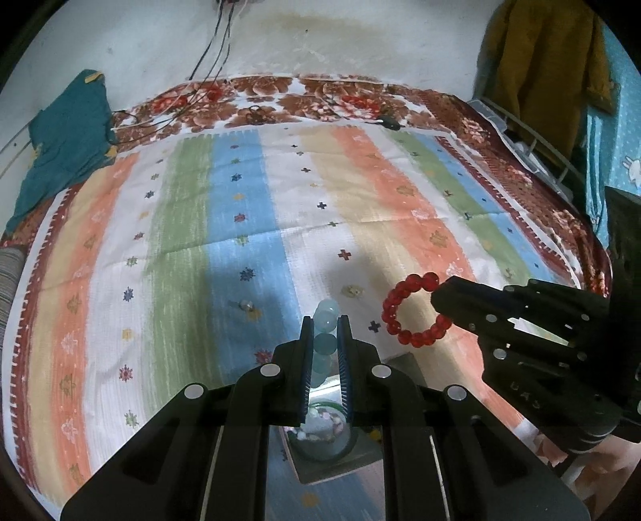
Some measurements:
**Question:** please estimate depth for pixel 168,233
a) 344 mm
b) 188 mm
**Answer:** a

**Question:** Need depth of pixel 284,354 from the camera.
a) 131 mm
b) 189 mm
c) 91 mm
d) 272 mm
**Answer:** c

**Question:** Out of pixel 290,313 and pixel 365,232, which is closer in?
a) pixel 290,313
b) pixel 365,232
**Answer:** a

**Question:** what is distance of pixel 490,405 to the camera
a) 496 mm
b) 244 mm
**Answer:** b

**Question:** Can you measure pixel 350,464 to pixel 284,354?
a) 144 mm
b) 309 mm
c) 453 mm
d) 211 mm
**Answer:** d

**Question:** How far is pixel 350,464 from me, looking through this camera?
a) 102 mm
b) 379 mm
c) 53 mm
d) 197 mm
**Answer:** d

**Question:** please estimate depth for pixel 303,432
a) 110 mm
b) 419 mm
c) 214 mm
**Answer:** c

